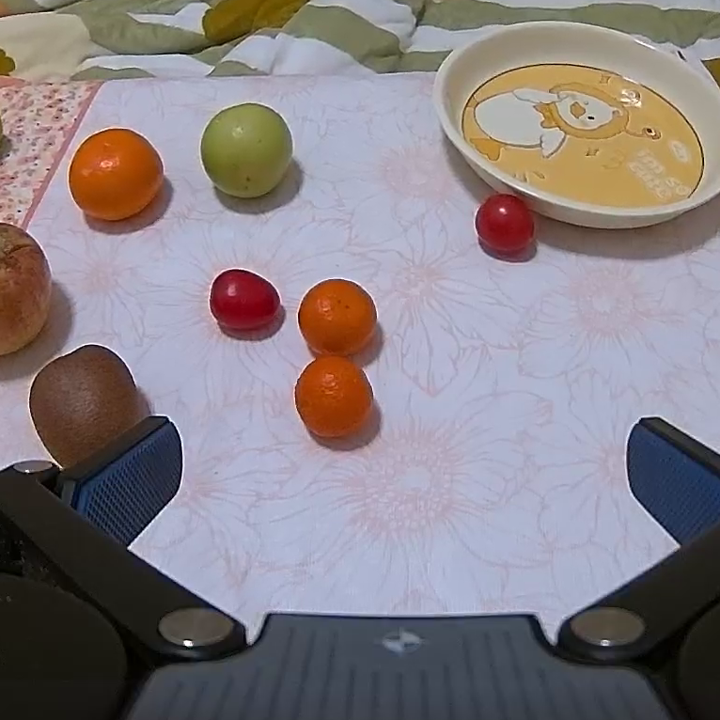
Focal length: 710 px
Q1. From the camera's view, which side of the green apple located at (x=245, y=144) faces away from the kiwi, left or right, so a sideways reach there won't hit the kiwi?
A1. right

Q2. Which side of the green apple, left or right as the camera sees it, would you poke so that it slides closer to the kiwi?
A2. right

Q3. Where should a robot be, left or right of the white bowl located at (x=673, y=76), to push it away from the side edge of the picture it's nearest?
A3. right

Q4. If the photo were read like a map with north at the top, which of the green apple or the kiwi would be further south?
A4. the kiwi

